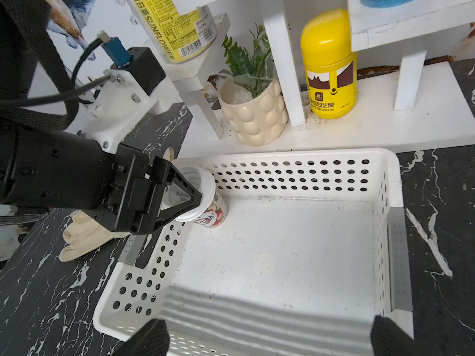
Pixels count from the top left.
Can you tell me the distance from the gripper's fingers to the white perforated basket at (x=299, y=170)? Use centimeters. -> 21.7
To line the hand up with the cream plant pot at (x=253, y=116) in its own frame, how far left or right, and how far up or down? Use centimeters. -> left 2.8 / up 4.0
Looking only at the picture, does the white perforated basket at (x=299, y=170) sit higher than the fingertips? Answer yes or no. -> yes
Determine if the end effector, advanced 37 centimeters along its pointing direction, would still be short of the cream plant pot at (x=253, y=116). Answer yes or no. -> no
